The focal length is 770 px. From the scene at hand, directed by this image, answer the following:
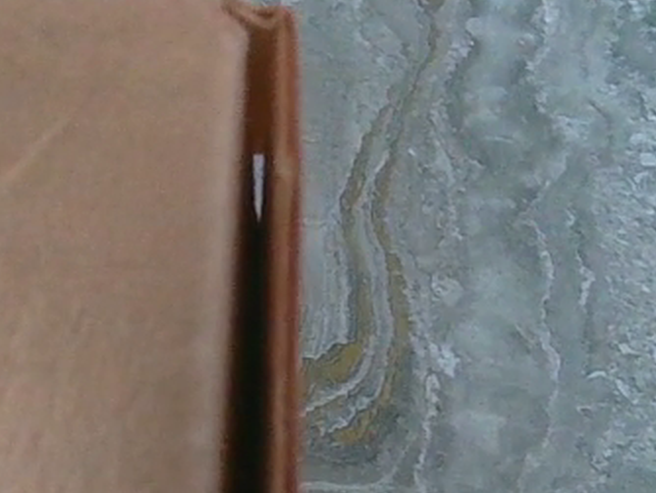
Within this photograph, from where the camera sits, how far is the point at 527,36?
197 mm

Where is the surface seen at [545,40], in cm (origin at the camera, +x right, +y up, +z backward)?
(5.1, 4.9, -19.7)

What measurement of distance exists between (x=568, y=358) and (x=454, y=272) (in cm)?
2.7

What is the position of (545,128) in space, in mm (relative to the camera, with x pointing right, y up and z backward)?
(48, 26, -182)

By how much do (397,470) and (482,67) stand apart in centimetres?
10.0

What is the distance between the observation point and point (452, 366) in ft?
0.488

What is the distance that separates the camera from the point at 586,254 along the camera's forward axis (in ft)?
0.542

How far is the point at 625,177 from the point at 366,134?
0.185 ft

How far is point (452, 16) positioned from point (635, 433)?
4.23 inches

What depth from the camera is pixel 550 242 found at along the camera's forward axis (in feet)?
0.544

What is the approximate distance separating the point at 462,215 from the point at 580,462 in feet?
0.180

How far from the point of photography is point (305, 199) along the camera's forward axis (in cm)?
16.5

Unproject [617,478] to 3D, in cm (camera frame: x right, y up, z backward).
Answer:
(5.1, -4.1, -14.1)

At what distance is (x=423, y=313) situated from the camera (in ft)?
0.506

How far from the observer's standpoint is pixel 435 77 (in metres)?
0.187

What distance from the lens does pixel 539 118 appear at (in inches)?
7.22

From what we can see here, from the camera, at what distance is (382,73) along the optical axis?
18.6 centimetres
